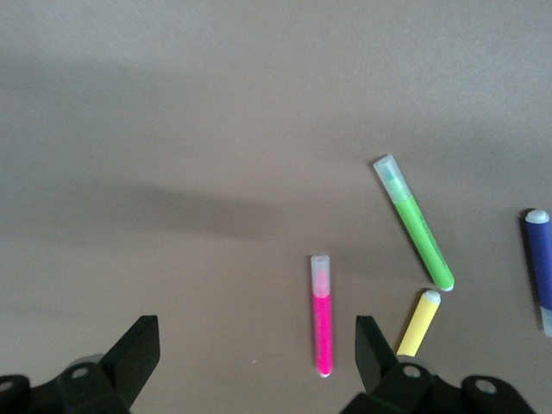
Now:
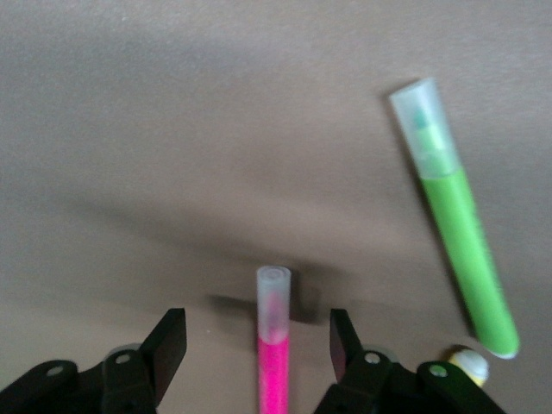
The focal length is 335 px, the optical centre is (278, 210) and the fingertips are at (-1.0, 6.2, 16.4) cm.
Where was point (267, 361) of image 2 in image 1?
[319, 308]
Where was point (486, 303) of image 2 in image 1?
[433, 262]
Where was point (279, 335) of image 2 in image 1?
[325, 293]
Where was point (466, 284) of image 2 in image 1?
[422, 253]
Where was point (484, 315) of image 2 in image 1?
[434, 269]
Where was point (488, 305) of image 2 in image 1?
[435, 263]
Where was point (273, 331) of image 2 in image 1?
[322, 290]
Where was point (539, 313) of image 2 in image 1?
[463, 264]
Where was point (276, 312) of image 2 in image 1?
[323, 279]
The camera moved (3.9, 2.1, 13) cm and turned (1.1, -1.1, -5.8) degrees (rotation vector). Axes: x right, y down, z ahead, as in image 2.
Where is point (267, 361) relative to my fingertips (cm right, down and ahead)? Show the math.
In image 1: (319, 308)
Lens distortion: small
Without the rotation = (319, 308) rotated by (-1.1, 1.1, 5.8) degrees = (315, 319)
Shift in x = 315 − 267 = 48 px
Pixels from centre = 315 − 278 = 37 px
Depth = (focal length × move right − pixels from centre × move ahead) / shift = (335 × 3.9 − 37 × 13) / 48 = (1306.5 − 481) / 48 = 825.5 / 48 = 17.2 cm
Right of the camera = (x − centre x) × depth / focal length = (267 − 278) × 17.2 / 335 = -0.6 cm
Down from the camera = (y − centre y) × depth / focal length = (361 − 210) × 17.2 / 335 = 7.8 cm
From the fingertips = (right, down, depth) − fingertips = (-0.6, 7.8, 17.2) − (-1.0, 6.2, 16.4) = (0.4, 1.6, 0.8) cm
Between the fingers? maybe
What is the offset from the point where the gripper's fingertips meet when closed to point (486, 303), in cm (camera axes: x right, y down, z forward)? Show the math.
In image 1: (433, 262)
Lens distortion: small
Without the rotation = (433, 262) rotated by (-1.1, 1.1, 5.8) degrees = (435, 285)
Shift in x = 435 − 486 = -51 px
Pixels from centre = 435 − 278 = 157 px
Depth = (focal length × move right − pixels from centre × move ahead) / shift = (335 × 3.9 − 157 × 13) / (-51) = (1306.5 − 2041) / (-51) = -734.5 / (-51) = 14.4 cm
Right of the camera = (x − centre x) × depth / focal length = (486 − 278) × 14.4 / 335 = 8.9 cm
Down from the camera = (y − centre y) × depth / focal length = (303 − 210) × 14.4 / 335 = 4.0 cm
From the fingertips = (right, down, depth) − fingertips = (8.9, 4.0, 14.4) − (-1.0, 6.2, 16.4) = (9.9, -2.2, -2.0) cm
Between the fingers? no
